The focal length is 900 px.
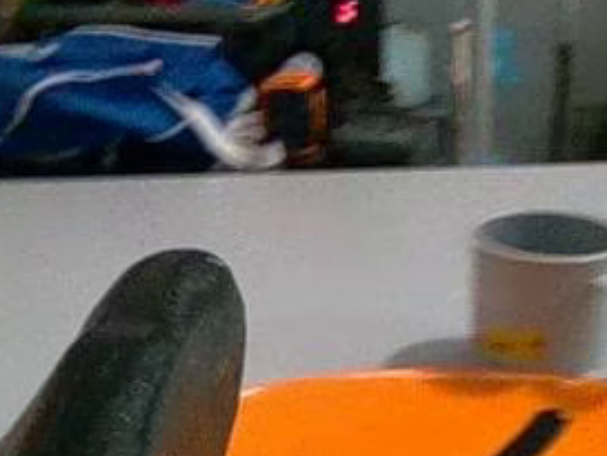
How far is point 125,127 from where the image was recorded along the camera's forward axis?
977mm

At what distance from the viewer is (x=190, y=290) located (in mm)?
90

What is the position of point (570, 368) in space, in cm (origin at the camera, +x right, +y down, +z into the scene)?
(13.9, 7.3, 45.8)

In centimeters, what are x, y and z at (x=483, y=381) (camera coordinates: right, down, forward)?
(9.0, 7.7, 44.4)

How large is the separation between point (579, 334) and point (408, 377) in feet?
0.30

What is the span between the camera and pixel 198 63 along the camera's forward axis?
1.04 meters

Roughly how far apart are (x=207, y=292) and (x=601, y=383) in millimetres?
378

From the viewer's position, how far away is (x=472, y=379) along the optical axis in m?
0.45

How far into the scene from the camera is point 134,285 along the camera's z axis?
90 mm

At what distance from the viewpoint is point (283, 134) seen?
1.02 m

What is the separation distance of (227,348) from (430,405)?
13.60 inches

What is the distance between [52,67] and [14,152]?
0.328ft

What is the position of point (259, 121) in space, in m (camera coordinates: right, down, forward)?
(-0.050, -0.122, 1.038)

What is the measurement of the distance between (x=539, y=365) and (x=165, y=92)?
0.64 metres

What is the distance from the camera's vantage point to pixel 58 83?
96.9 centimetres

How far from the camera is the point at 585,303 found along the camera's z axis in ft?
1.47

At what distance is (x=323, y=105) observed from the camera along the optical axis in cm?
102.9
